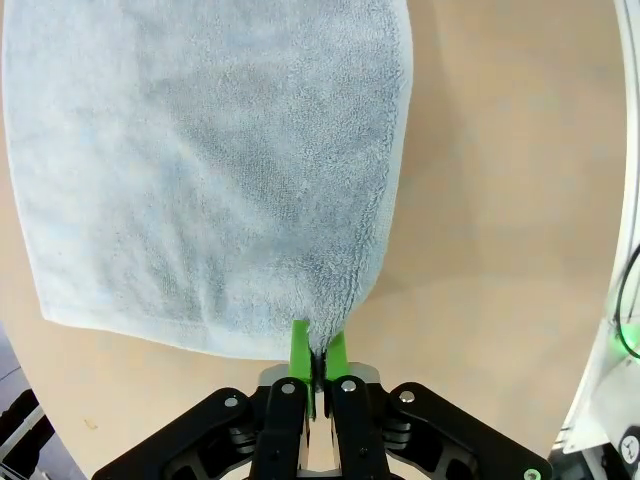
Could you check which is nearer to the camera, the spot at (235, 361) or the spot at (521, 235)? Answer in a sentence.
For the spot at (235, 361) versus the spot at (521, 235), closer to the camera is the spot at (521, 235).
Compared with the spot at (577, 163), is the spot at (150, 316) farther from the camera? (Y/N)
Y.
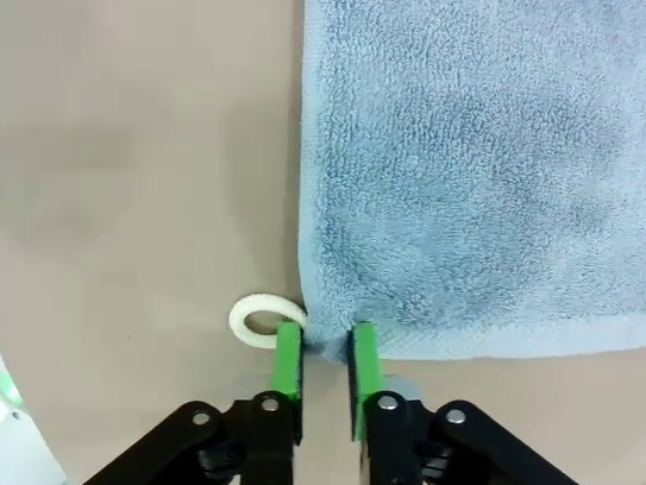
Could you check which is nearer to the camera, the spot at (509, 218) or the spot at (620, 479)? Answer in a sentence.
For the spot at (509, 218) versus the spot at (620, 479), closer to the camera is the spot at (509, 218).
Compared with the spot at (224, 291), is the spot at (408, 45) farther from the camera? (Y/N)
N.
